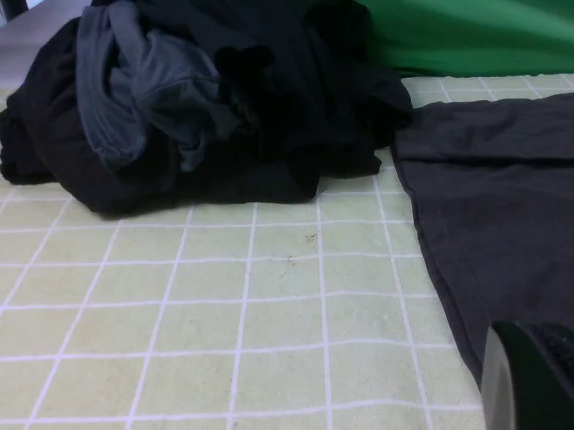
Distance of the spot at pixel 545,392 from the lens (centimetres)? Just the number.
8.6

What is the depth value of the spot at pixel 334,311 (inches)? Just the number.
12.5

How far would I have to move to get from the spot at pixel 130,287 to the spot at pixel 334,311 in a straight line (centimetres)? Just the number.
13.0

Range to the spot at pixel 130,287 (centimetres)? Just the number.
34.8

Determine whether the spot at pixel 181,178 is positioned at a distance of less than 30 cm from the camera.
No.

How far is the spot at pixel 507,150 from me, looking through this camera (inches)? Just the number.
17.8

